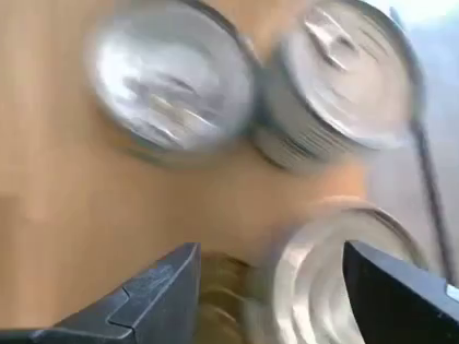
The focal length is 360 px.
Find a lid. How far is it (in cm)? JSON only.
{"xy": [346, 50], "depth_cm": 17.9}
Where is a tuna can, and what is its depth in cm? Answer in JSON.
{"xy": [305, 335], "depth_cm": 20.9}
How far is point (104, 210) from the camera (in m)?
0.318
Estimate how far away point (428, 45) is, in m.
1.972
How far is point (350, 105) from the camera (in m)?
0.172
